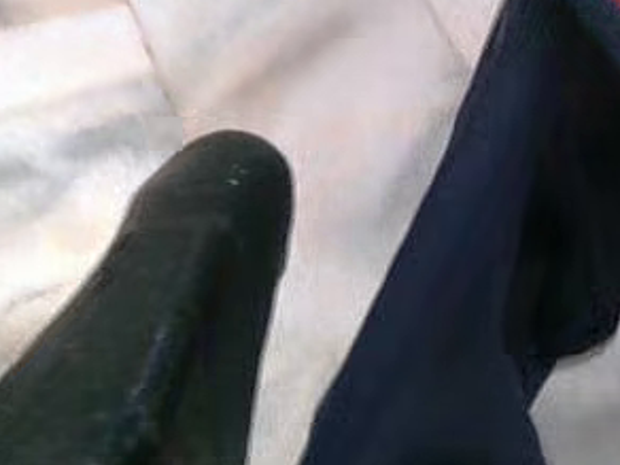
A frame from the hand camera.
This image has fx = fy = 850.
When you look at this picture and think about how far things are from the camera, which would you say is nearer, the point at <272, 56> or the point at <224, 226>?
A. the point at <272, 56> B. the point at <224, 226>
B

Measure how much further back the point at <81, 128> is relative to the point at <100, 285>.
A. 88.1 cm B. 165.2 cm
A

which one is more distant the point at <253, 236> or the point at <60, 173>
A. the point at <60, 173> B. the point at <253, 236>
A

What's the length of the vector from the point at <204, 283> to the point at <253, 236>?
A. 6.8 cm B. 3.2 cm C. 1.5 cm D. 14.3 cm
C

From where this photo was taken, how far away is the point at <204, 283>?
A. 2.3 cm B. 4.0 cm C. 12.5 cm D. 7.1 cm
D

What's the straight distance from the point at <272, 56> over to the point at <100, 285>?
A. 51.1 cm B. 28.6 cm C. 91.3 cm D. 16.0 cm
C

